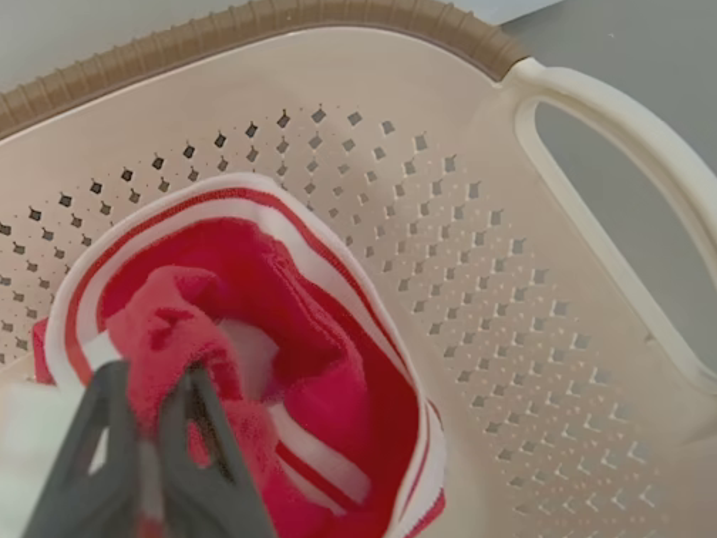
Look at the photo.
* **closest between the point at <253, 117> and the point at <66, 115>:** The point at <66, 115>.
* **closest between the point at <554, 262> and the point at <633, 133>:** The point at <633, 133>.
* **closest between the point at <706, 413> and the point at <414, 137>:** The point at <706, 413>.
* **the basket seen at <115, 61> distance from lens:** 20.6 centimeters.
